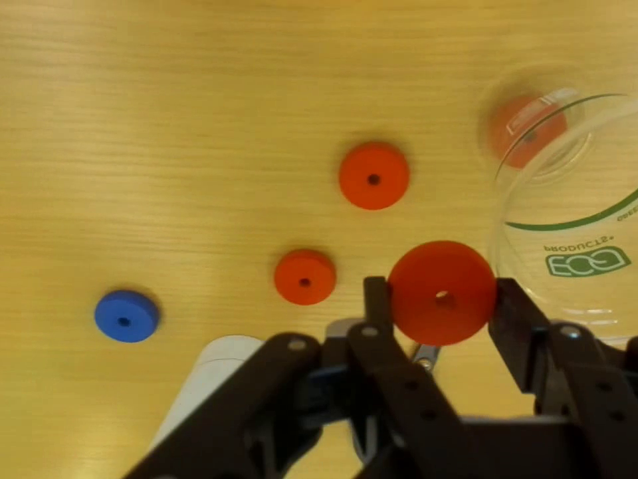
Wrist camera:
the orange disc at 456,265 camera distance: 6 inches
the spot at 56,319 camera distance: 13 inches
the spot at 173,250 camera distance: 12 inches
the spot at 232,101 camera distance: 10 inches
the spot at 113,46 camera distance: 9 inches
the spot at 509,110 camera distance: 9 inches
